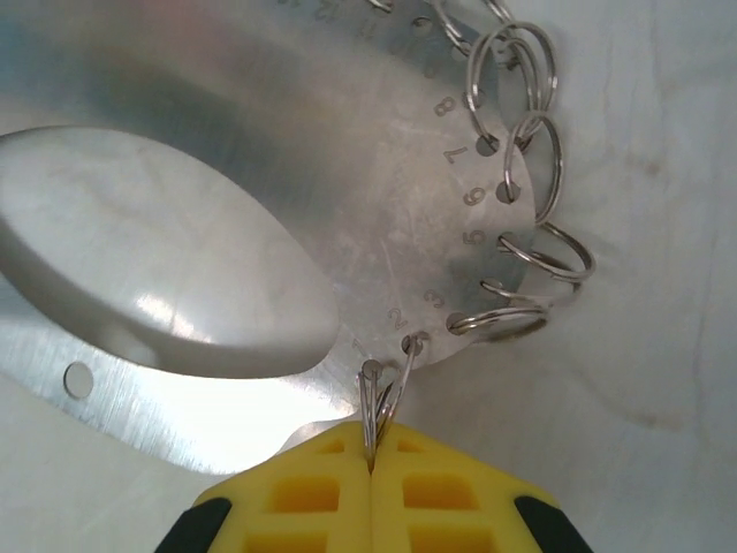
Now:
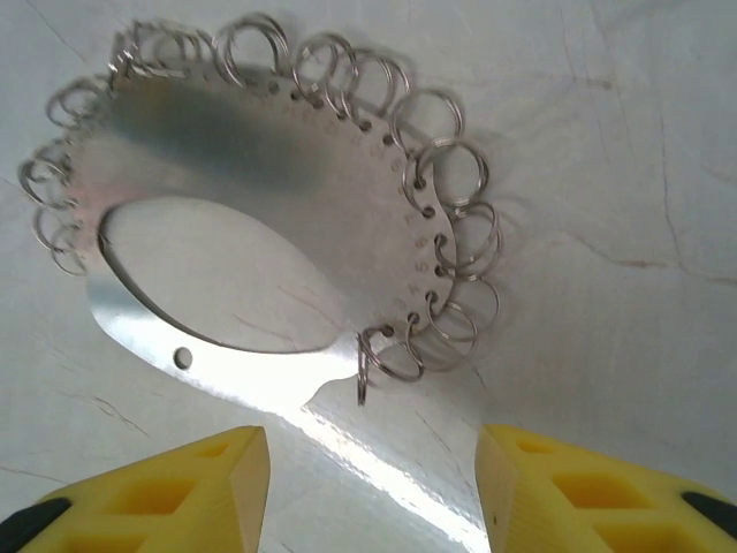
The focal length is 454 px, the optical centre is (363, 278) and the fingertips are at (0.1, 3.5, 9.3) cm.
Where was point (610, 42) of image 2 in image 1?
[669, 107]
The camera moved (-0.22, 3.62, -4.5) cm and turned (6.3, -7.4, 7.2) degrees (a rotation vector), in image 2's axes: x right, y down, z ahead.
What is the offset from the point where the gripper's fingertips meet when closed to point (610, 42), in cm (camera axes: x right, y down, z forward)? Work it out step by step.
Match in image 1: (669, 107)
Lens distortion: small
With the camera's turn undone = (669, 107) rotated by (-6.3, 7.4, -7.2) degrees = (724, 106)
Parallax in x = 724 − 610 = 114 px
Pixels from centre = 724 − 363 = 361 px
Depth = (focal length × move right − pixels from centre × move ahead) / parallax = (454 × (-0.22) − 361 × (-4.5)) / 114 = (-99.88 − (-1624.5)) / 114 = 1524.62 / 114 = 13.4 cm
Right of the camera ≈ 7.5 cm
Down from the camera ≈ -7.1 cm
Offset = (right, down, depth) − fingertips = (7.5, -7.1, 13.4) − (0.1, 3.5, 9.3) = (7.4, -10.6, 4.1) cm
If I closed now, would that point be between the fingertips? no
